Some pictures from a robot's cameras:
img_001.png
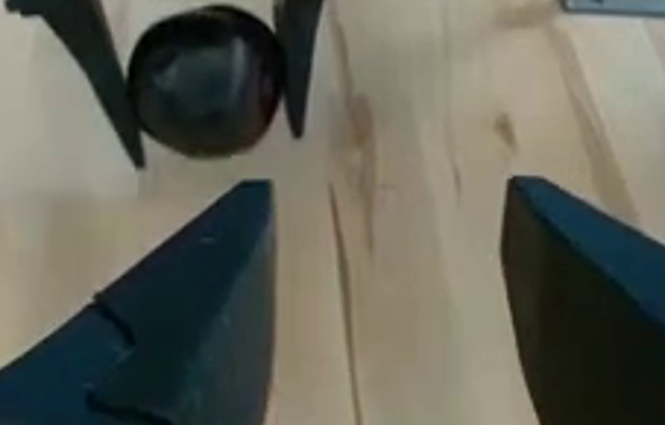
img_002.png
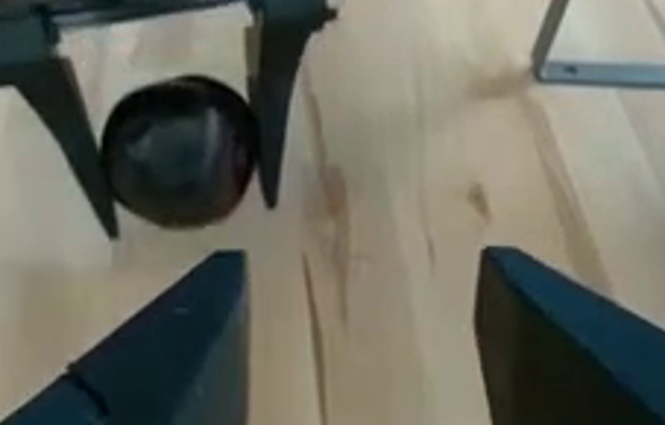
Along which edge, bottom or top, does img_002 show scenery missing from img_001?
Top
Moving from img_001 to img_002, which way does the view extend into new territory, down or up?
Up
